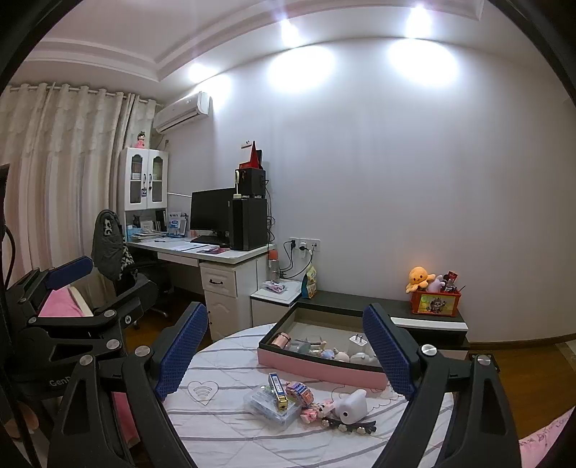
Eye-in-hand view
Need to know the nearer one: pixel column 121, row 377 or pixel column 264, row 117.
Pixel column 121, row 377

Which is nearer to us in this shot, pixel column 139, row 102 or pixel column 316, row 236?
Pixel column 316, row 236

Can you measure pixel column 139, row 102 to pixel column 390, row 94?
2.76 metres

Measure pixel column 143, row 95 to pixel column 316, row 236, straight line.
2.75 metres

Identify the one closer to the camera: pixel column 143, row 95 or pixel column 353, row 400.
Pixel column 353, row 400

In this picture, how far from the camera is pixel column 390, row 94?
1.20 metres

